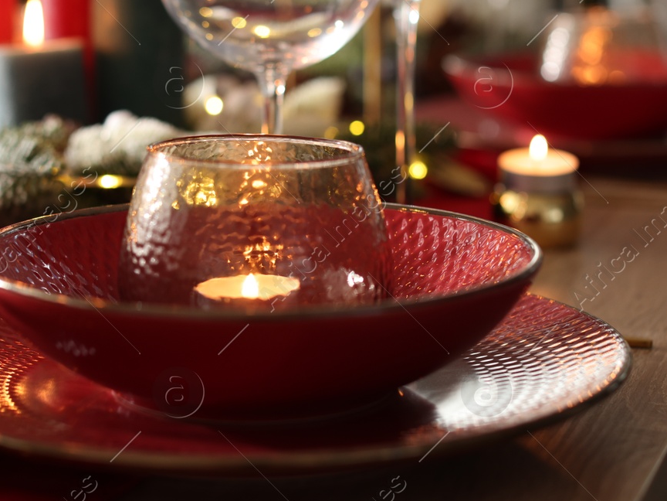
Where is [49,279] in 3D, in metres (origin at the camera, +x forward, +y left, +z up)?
(0.46, 0.11, -0.01)

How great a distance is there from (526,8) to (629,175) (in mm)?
2079

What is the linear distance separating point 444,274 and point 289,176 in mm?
100

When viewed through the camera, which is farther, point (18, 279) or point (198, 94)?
point (198, 94)

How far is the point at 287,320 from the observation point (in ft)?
1.18

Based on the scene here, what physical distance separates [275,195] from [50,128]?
1.16 ft

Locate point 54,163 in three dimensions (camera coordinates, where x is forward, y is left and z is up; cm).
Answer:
(67, 16, 5)

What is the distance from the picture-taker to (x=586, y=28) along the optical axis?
1.05m

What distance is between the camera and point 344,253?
0.42 metres

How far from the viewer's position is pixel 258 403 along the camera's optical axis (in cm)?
39

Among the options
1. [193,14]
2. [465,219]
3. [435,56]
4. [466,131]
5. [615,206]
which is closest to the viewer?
[465,219]

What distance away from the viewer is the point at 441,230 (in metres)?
0.50

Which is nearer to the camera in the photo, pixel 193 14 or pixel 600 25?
pixel 193 14

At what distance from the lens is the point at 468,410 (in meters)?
0.41

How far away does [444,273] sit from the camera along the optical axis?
48 centimetres

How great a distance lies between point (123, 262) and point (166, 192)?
35mm

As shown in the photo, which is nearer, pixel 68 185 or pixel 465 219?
pixel 465 219

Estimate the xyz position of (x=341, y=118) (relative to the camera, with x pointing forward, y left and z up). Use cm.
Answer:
(104, -1, 12)

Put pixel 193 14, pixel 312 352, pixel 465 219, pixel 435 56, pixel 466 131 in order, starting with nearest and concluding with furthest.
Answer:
pixel 312 352
pixel 465 219
pixel 193 14
pixel 466 131
pixel 435 56

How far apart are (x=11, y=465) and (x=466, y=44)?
109cm

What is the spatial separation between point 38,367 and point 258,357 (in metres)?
0.12

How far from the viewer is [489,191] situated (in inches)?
34.9

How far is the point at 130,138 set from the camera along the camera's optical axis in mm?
715
